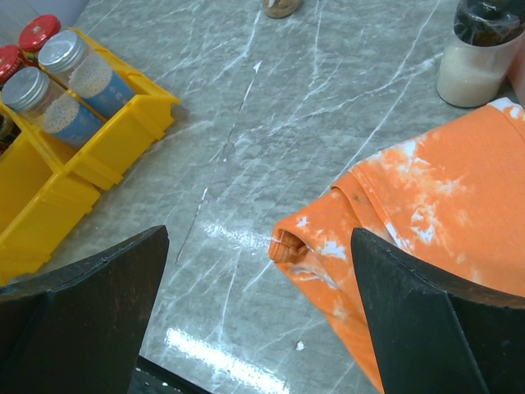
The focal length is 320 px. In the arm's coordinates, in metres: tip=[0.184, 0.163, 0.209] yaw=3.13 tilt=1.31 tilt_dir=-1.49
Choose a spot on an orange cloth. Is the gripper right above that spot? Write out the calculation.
Orange cloth: pixel (441, 194)
Spot straight below the gripper: (326, 289)
Offset right in the image ≈ 0.115 m
Offset up in the image ≈ 0.077 m
Image right, in the arm's axes = (cos(yaw), sin(yaw)) = (cos(3.13), sin(3.13)) = (-1.000, 0.012)
Image up, in the arm's axes = (-sin(yaw), cos(yaw)) = (-0.012, -1.000)
Move = offset right × image right + offset up × image up = 0.115 × (-1.000, 0.012) + 0.077 × (-0.012, -1.000) = (-0.116, -0.076) m
Goal = tip + move = (0.184, 0.163) + (-0.116, -0.076) = (0.068, 0.087) m
Distance to move = √((-0.116)² + (-0.076)²) = 0.139 m
Lined up (within 0.02 m)? 0.139 ≥ 0.02, so no
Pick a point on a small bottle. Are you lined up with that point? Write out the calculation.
Small bottle: pixel (29, 93)
Spot straight below the gripper: (326, 289)
Offset right in the image ≈ -0.305 m
Offset up in the image ≈ 0.212 m
Image right, in the arm's axes = (cos(yaw), sin(yaw)) = (cos(3.13), sin(3.13)) = (-1.000, 0.012)
Image up, in the arm's axes = (-sin(yaw), cos(yaw)) = (-0.012, -1.000)
Move = offset right × image right + offset up × image up = -0.305 × (-1.000, 0.012) + 0.212 × (-0.012, -1.000) = (0.302, -0.216) m
Goal = tip + move = (0.184, 0.163) + (0.302, -0.216) = (0.486, -0.053) m
Distance to move = √(0.302² + (-0.216)²) = 0.371 m
Lined up (within 0.02 m)? 0.371 ≥ 0.02, so no
